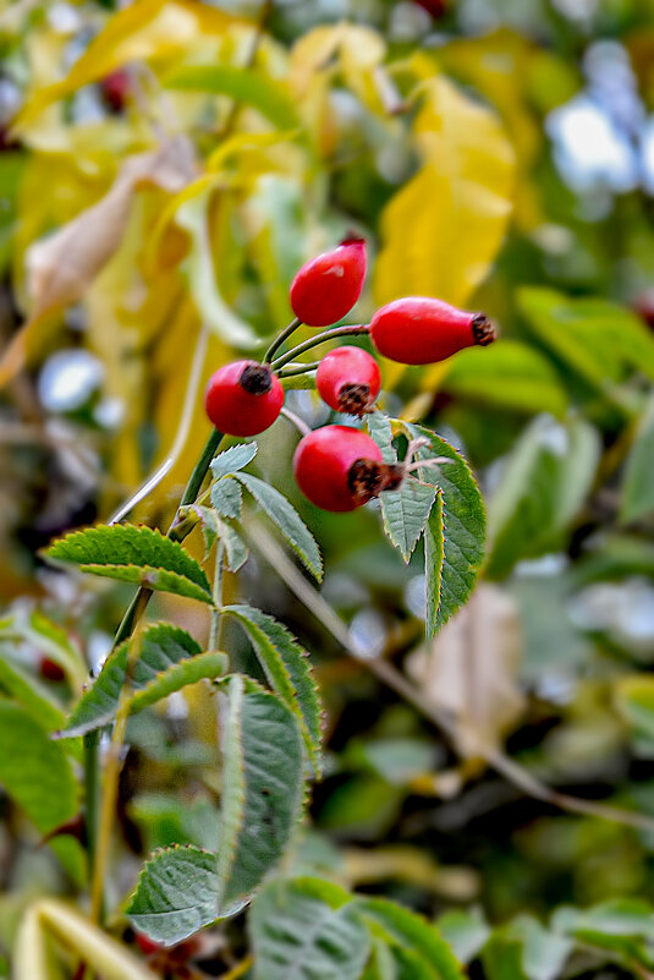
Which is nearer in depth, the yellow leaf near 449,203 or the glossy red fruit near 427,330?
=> The glossy red fruit, by the look of it.
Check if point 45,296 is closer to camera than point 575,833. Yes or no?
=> Yes
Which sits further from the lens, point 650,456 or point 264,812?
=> It's point 650,456.
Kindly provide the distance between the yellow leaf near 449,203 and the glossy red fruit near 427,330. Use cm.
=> Best guess: 17.0 cm.
